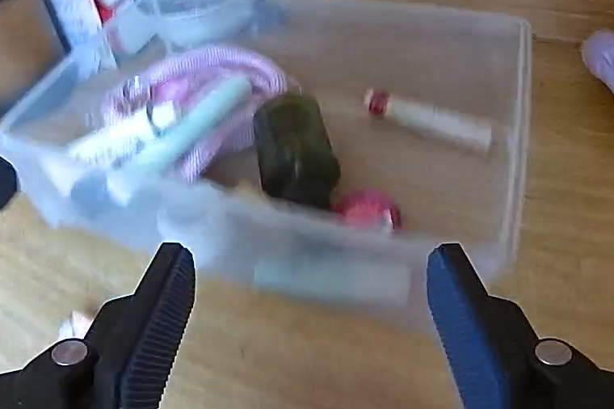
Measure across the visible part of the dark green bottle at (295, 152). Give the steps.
Physical size ≈ 3.7 cm
Endpoints: (258, 159), (330, 147)
Size in pixels = sqrt((330 - 258)^2 + (159 - 147)^2) = 73 px
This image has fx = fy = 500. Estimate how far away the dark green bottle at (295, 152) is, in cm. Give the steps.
Depth = focal length * physical size / size in pixels = 500 * 3.7 / 73 = 25.3 cm
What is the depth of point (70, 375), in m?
0.064
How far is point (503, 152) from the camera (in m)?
0.278
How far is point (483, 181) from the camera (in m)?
0.265
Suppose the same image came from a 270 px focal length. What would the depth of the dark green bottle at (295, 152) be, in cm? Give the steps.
Depth = focal length * physical size / size in pixels = 270 * 3.7 / 73 = 13.7 cm
